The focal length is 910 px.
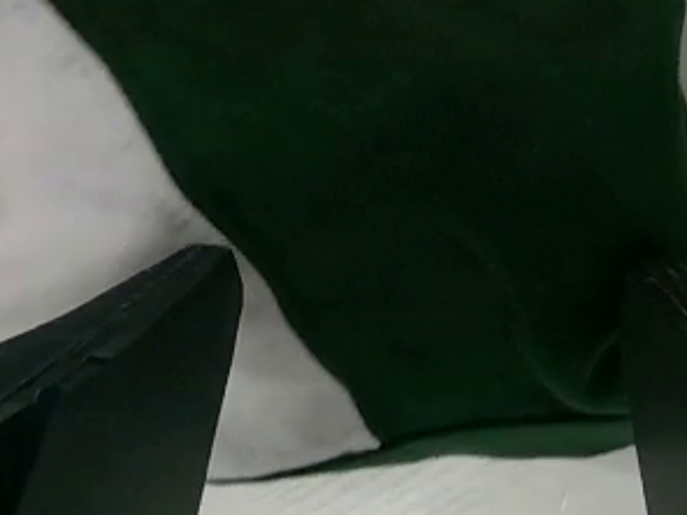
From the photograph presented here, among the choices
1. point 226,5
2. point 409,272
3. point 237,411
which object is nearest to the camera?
point 226,5

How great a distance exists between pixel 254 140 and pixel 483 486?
122 millimetres

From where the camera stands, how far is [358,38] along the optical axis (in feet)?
0.45

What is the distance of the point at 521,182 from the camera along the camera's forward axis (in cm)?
14.9

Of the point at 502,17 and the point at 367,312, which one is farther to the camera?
the point at 367,312

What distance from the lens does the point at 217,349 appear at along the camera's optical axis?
0.15 meters

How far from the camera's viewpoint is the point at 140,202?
155 mm

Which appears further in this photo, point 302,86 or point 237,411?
point 237,411

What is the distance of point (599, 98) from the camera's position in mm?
145

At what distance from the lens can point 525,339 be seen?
0.16m

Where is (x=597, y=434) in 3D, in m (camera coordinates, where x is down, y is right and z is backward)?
(0.037, 0.053, -0.188)

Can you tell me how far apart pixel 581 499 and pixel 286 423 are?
0.283 feet

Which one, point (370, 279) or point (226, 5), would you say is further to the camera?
point (370, 279)

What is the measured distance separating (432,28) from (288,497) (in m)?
0.13

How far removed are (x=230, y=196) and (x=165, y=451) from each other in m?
0.05

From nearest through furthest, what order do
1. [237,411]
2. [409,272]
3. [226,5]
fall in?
[226,5], [409,272], [237,411]

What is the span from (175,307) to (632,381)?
71mm

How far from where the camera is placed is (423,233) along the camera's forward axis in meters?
0.16

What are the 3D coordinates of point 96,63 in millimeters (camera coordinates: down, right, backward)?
(-30, -38, -144)

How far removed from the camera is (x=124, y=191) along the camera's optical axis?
0.507 feet

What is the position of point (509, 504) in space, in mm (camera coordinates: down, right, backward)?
(62, 42, -230)

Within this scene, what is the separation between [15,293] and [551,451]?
0.12m

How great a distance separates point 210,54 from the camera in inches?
5.51
